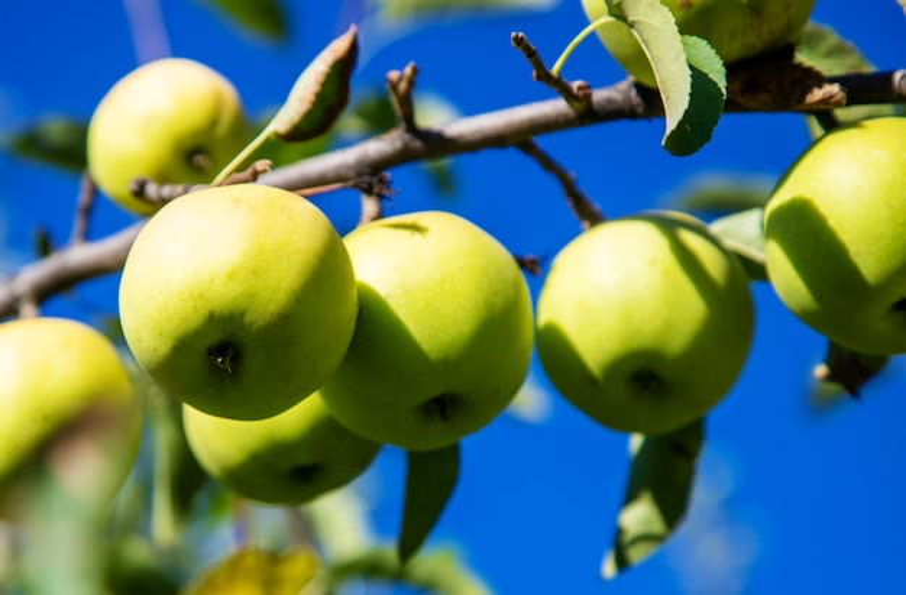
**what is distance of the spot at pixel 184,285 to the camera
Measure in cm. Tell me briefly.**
It's roughly 44.9 centimetres from the lens.

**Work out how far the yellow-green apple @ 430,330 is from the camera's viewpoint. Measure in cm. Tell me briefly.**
About 49.6 centimetres from the camera.

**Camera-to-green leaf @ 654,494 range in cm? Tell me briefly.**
The camera is 58.7 centimetres from the green leaf @ 654,494.

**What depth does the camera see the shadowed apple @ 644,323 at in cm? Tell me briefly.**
Around 52.7 centimetres.

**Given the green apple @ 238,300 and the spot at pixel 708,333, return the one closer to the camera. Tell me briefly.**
The green apple @ 238,300 is nearer the lens.

